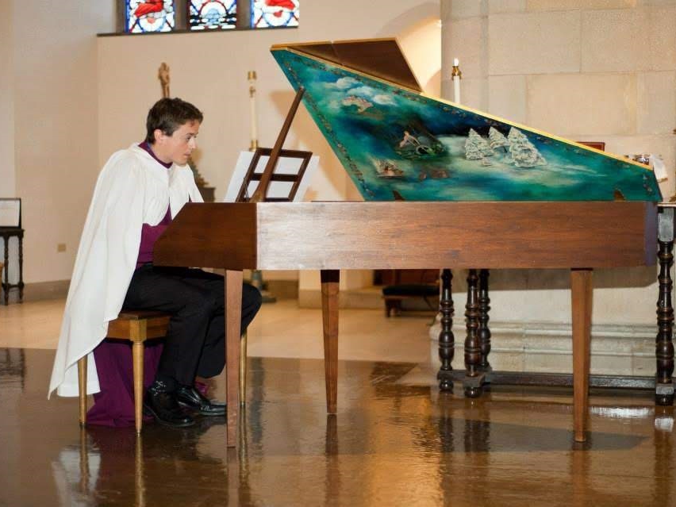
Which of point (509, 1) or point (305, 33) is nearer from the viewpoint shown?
point (509, 1)

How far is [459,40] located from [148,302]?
2440 millimetres

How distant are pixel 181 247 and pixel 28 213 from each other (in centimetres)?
826

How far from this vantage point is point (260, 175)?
4.43m

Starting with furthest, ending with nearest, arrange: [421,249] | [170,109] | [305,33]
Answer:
[305,33] > [170,109] > [421,249]

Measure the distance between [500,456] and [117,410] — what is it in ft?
5.54

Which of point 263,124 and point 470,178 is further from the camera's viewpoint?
point 263,124

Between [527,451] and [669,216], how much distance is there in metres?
1.56

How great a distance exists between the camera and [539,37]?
565 centimetres

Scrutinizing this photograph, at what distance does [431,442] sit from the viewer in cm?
414

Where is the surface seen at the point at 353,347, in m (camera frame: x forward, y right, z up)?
(7.43, 0.11, -0.66)

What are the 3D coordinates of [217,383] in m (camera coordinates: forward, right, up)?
(5.82, -0.67, -0.72)

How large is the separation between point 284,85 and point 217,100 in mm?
865

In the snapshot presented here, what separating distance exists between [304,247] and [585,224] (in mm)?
1051

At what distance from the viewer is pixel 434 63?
38.3 feet

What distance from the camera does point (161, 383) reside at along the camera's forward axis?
451 cm

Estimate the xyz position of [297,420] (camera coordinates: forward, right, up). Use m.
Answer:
(4.60, -0.17, -0.73)

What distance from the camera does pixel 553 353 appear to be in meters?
5.57

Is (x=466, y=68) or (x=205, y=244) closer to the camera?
(x=205, y=244)

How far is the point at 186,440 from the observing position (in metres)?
4.17

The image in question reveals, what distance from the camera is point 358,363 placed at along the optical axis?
650cm

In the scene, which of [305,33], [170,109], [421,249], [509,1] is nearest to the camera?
[421,249]

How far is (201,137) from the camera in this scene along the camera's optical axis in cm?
1221
